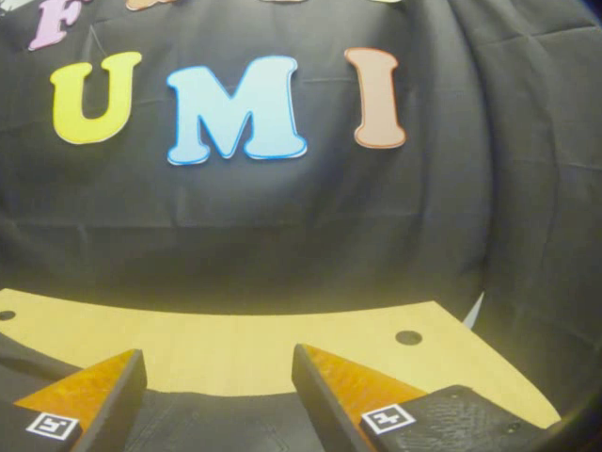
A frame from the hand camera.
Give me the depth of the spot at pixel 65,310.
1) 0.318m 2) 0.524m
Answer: 2
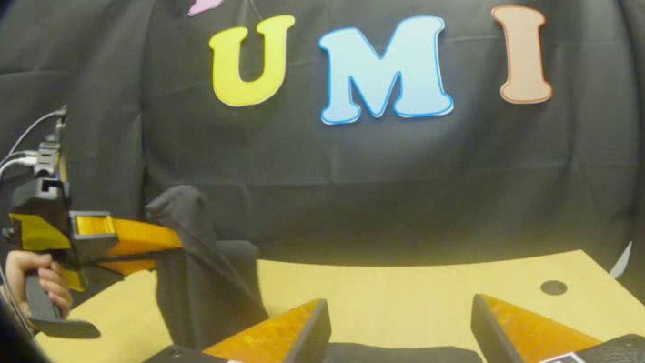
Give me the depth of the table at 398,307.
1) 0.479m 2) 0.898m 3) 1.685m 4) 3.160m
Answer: 1
